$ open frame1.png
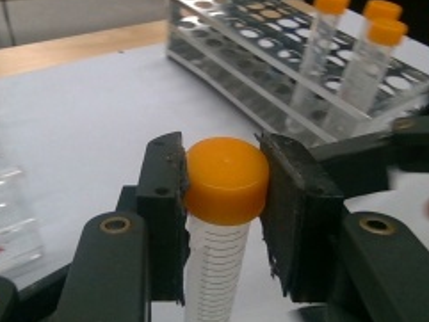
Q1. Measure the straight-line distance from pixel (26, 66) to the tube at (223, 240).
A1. about 406mm

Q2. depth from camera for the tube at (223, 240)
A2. about 102mm

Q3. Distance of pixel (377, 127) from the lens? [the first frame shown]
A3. about 287mm

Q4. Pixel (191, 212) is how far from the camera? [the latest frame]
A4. about 100mm

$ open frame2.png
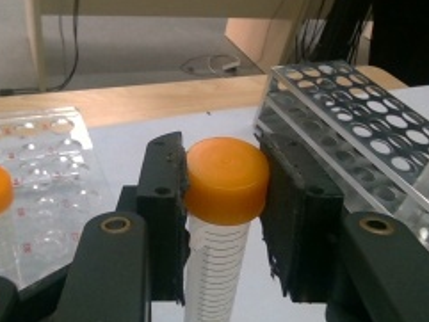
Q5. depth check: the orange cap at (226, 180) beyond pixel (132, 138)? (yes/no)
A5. no

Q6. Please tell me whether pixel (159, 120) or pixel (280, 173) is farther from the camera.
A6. pixel (159, 120)

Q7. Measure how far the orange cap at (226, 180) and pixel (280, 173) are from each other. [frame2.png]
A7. about 13mm

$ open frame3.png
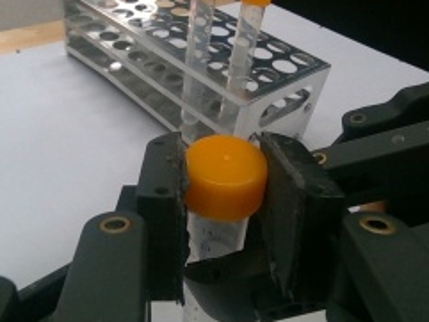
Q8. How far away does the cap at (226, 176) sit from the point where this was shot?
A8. about 92mm

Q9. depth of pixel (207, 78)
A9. about 266mm

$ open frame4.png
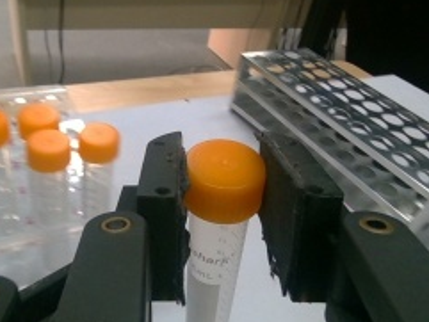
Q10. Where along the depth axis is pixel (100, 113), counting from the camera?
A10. about 418mm

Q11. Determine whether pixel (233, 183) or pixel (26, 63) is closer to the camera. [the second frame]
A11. pixel (233, 183)

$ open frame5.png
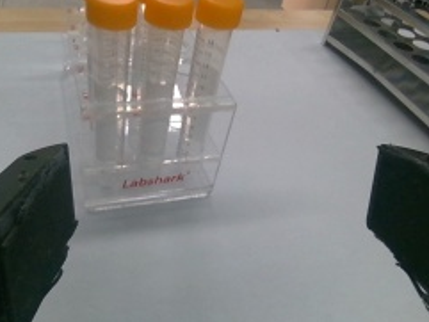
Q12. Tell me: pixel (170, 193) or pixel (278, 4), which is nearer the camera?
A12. pixel (170, 193)

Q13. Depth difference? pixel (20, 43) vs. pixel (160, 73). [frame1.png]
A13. about 1323mm

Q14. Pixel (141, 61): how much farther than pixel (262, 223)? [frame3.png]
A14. about 234mm

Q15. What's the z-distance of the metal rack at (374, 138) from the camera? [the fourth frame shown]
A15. about 333mm

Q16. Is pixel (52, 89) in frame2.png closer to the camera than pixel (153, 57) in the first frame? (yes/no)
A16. no

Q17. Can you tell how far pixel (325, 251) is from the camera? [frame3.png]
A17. about 79mm

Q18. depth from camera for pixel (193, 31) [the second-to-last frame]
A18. about 2584mm

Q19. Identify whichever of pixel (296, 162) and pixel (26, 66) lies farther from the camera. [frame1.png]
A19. pixel (26, 66)

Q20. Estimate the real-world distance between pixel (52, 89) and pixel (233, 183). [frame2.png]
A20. about 1635mm

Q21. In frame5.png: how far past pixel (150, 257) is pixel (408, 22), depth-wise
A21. about 135mm

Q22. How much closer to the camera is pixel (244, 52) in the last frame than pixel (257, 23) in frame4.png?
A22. 1402mm

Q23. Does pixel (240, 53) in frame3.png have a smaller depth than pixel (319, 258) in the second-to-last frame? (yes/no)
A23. no

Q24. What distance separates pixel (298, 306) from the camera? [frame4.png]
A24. about 274mm

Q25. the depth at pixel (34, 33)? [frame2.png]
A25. about 1432mm

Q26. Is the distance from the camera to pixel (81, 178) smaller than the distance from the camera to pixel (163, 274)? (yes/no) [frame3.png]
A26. no

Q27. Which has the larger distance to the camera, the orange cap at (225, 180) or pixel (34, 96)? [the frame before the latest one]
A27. pixel (34, 96)

